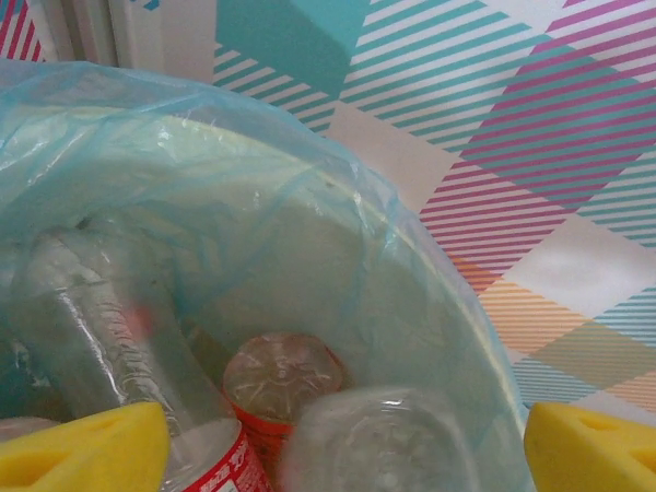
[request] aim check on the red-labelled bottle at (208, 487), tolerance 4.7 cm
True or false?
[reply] False.
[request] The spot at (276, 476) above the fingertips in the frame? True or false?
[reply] False.
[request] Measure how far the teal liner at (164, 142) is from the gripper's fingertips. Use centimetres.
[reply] 14 cm.
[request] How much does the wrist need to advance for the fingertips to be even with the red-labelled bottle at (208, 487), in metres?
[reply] 0.05 m.
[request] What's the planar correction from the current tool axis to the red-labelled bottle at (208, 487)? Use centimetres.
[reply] 5 cm to the left; 8 cm down.
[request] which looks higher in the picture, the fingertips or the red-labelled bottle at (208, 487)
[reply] The fingertips.
